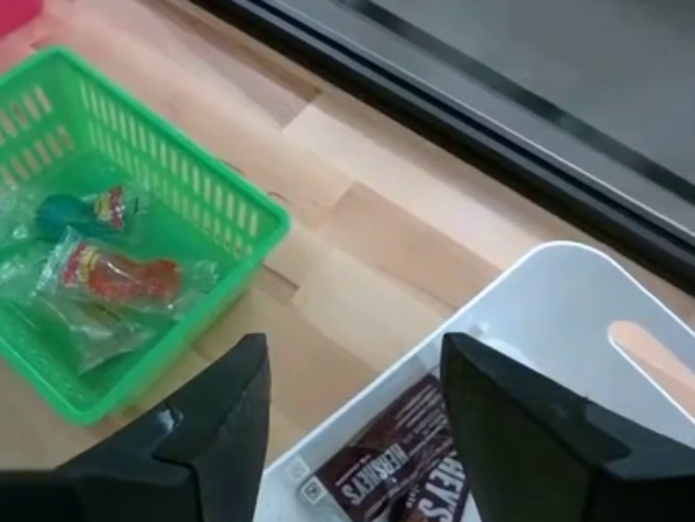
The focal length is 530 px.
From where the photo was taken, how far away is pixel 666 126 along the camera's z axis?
1620 mm

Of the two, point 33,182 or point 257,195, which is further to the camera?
point 33,182

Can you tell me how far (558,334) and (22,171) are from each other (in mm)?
270

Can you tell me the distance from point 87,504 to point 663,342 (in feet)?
0.700

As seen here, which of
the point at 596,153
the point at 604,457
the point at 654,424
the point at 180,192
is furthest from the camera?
the point at 596,153

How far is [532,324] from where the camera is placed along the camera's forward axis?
248mm

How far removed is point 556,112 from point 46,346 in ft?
5.284

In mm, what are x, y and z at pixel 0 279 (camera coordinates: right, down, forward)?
(-155, 8, 229)

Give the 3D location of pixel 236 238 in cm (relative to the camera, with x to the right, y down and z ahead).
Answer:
(-5.3, -1.1, 25.2)

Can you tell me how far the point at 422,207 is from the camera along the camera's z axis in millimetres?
303

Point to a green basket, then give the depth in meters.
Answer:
(79, 261), 0.234 meters

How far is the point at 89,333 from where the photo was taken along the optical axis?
224 mm

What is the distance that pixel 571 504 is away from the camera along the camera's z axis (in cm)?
6.5

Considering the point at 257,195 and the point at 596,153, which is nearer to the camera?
the point at 257,195

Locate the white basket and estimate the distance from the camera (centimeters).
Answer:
(564, 316), 22.8 centimeters

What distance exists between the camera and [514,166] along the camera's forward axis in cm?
30.4

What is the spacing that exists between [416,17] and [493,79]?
32.4 centimetres

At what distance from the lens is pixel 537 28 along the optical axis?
175.0cm

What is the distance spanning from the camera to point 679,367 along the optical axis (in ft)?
0.891
